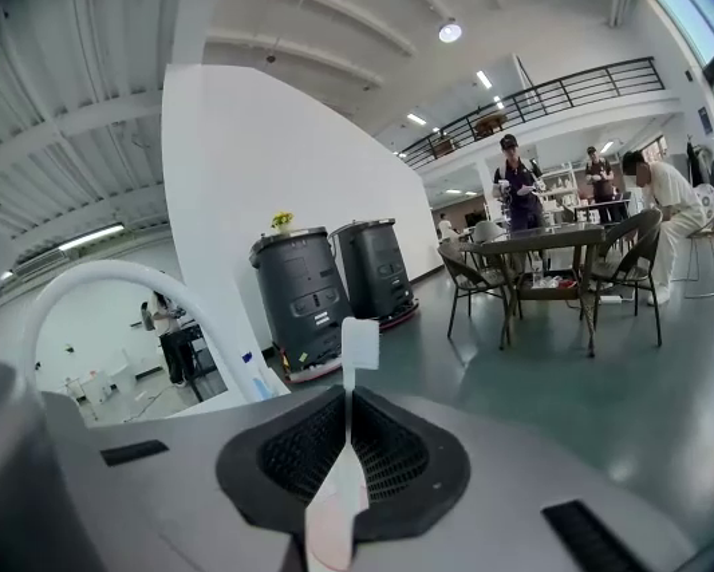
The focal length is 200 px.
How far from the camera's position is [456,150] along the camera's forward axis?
14.030 ft

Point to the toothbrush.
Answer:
(350,394)

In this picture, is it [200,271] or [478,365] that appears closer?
[200,271]

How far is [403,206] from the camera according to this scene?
3.215m

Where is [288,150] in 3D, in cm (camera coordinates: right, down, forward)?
(-75.0, -151.1, 194.3)

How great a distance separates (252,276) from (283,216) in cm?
61.4

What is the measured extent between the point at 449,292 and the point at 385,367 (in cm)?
155.0

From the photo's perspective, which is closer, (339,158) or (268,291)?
(268,291)

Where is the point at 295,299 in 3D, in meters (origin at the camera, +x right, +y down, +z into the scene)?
(-0.406, 0.088, 1.297)

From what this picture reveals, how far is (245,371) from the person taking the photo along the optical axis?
144 mm

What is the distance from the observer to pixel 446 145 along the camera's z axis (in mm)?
4686

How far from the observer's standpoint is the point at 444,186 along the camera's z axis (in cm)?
598.9

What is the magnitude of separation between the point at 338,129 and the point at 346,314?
2.660m

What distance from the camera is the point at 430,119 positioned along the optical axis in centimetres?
623.1

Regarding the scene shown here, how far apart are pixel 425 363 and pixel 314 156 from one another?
8.020 feet

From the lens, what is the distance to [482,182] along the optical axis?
159.41 inches

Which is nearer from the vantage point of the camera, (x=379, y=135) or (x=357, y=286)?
(x=357, y=286)

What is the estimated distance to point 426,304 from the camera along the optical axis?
2213 millimetres
